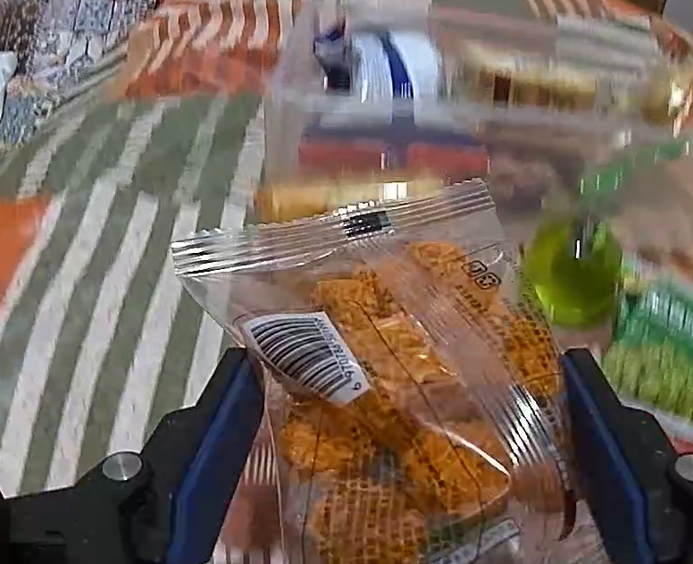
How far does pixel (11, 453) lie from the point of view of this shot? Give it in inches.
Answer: 6.8 inches.
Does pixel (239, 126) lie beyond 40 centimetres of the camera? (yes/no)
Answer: No.
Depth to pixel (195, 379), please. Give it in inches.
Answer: 8.1 inches.
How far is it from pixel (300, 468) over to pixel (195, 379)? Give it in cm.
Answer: 12.0 centimetres.
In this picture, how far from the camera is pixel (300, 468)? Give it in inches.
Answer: 3.8 inches.
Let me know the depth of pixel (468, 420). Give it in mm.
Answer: 94 millimetres.
